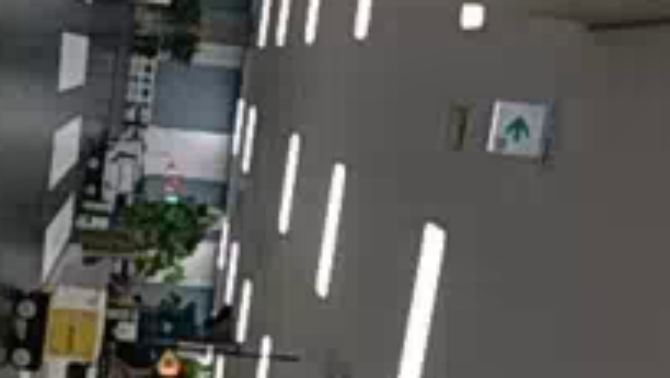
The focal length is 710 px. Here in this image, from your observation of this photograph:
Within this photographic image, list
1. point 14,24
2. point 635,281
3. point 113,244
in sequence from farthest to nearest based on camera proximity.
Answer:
point 113,244
point 14,24
point 635,281

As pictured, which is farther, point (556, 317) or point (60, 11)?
point (60, 11)

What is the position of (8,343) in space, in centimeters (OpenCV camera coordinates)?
(-248.4, 118.9, 510.1)

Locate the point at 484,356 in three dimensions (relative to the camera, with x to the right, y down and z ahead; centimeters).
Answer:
(70.7, 82.1, 369.6)

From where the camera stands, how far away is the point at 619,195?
2.826 m

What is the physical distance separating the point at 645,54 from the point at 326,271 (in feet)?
14.261

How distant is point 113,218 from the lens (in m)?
9.101

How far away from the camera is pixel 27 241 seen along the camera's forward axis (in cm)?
549.0

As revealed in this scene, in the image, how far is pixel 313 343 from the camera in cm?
697.8

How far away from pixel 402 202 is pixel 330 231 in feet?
5.921

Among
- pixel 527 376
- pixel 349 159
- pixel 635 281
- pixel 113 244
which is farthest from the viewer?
pixel 113 244

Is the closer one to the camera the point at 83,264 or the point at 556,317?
the point at 556,317

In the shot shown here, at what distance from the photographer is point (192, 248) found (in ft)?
30.620

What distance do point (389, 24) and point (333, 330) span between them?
267.7cm

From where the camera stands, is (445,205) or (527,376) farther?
(445,205)

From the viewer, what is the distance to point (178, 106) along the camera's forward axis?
1097.1 centimetres

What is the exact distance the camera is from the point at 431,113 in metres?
4.708

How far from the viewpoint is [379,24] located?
6.041 m

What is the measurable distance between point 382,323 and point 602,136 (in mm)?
2617

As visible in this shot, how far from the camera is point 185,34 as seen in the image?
10.757 m

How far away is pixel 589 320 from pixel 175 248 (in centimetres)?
688.4

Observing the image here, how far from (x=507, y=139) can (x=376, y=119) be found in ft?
8.915

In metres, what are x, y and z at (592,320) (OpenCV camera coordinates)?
(0.945, 0.493, 2.905)
